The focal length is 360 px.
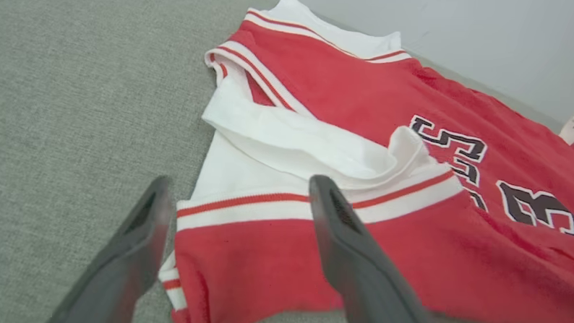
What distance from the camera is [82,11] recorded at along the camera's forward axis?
0.671ft

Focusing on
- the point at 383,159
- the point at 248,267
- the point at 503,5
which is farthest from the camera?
the point at 503,5

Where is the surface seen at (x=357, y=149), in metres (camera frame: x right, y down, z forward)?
(0.035, -0.006, 0.190)

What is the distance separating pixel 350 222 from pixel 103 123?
5.04 inches

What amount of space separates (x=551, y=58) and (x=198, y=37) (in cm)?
67.7

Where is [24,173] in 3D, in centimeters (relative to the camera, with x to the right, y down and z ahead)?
(-10.7, 0.5, 12.9)

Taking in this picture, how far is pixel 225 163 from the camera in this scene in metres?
0.165

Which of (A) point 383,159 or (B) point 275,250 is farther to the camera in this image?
(A) point 383,159

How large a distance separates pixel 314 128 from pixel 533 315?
14.7 cm

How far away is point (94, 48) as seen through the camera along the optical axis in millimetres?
186

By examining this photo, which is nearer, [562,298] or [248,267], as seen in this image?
[248,267]

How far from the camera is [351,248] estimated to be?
0.080m

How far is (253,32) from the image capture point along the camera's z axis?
0.819 ft

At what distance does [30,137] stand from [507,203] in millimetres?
281

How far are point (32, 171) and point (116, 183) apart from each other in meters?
0.034

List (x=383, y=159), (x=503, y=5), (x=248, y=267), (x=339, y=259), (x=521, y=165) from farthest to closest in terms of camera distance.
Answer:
(x=503, y=5), (x=521, y=165), (x=383, y=159), (x=248, y=267), (x=339, y=259)

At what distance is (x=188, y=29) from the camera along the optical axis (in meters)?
0.237

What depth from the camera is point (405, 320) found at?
0.066 m

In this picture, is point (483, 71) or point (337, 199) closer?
point (337, 199)

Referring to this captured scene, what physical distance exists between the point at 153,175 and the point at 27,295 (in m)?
0.066

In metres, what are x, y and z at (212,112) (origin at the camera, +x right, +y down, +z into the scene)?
(-0.037, -0.024, 0.171)

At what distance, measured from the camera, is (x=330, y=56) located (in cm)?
27.5

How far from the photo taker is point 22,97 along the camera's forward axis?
147mm
